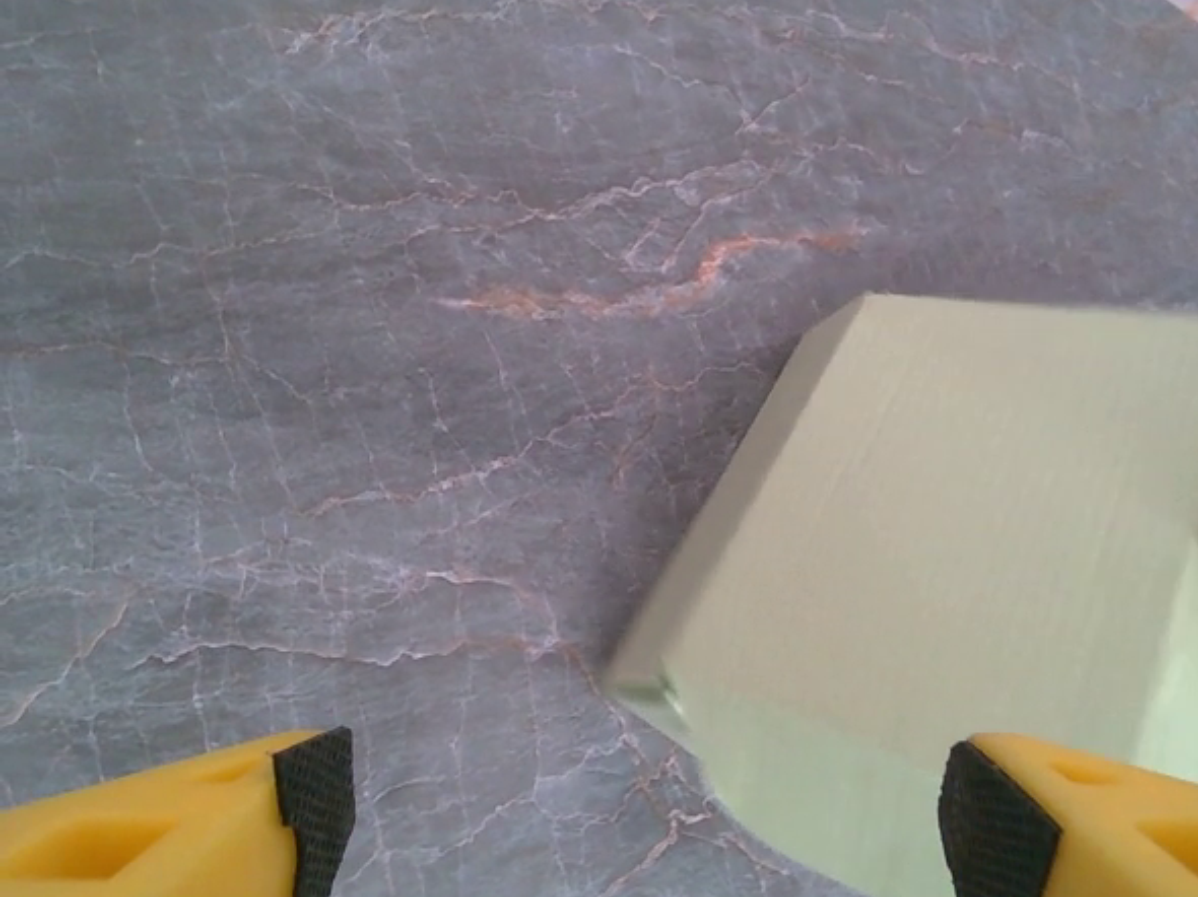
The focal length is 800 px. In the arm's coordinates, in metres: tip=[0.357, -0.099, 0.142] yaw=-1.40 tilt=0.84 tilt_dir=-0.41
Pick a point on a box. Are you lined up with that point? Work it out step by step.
Box: pixel (975, 575)
Spot straight below the gripper: (393, 709)
Offset right in the image ≈ 0.109 m
Offset up in the image ≈ 0.030 m
Image right, in the arm's axes = (cos(yaw), sin(yaw)) = (cos(-1.40), sin(-1.40)) = (0.170, -0.985)
Image up, in the arm's axes = (-sin(yaw), cos(yaw)) = (0.985, 0.170)
Move = offset right × image right + offset up × image up = 0.109 × (0.170, -0.985) + 0.030 × (0.985, 0.170) = (0.048, -0.102) m
Target = tip + move = (0.357, -0.099) + (0.048, -0.102) = (0.405, -0.201) m
Length of the move = √(0.048² + (-0.102)²) = 0.113 m
Lined up (within 0.02 m)? 0.113 ≥ 0.02, so no
